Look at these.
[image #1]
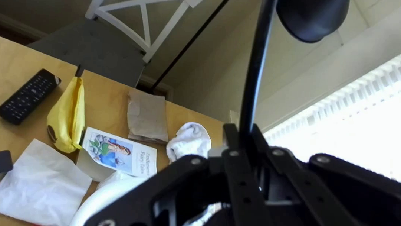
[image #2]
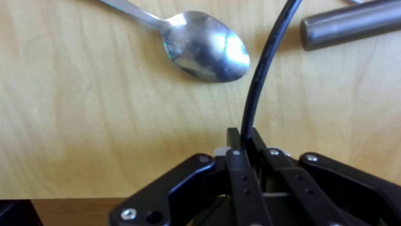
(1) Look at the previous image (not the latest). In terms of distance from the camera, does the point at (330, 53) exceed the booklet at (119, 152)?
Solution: yep
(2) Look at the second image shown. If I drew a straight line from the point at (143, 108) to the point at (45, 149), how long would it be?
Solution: The distance is about 98 mm.
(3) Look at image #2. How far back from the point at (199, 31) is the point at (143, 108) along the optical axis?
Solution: Roughly 30 mm farther from the camera.
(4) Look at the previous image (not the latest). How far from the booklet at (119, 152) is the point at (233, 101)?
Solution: Best guess: 721 mm.
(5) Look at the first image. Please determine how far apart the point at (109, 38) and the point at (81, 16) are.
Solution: Roughly 389 mm.
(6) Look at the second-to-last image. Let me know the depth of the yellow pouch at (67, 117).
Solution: Roughly 630 mm from the viewpoint.
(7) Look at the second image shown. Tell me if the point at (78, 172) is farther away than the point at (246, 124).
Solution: yep
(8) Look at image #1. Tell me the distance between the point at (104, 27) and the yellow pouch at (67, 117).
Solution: Around 822 mm.
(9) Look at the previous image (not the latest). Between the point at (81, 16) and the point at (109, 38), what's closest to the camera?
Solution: The point at (109, 38), I think.
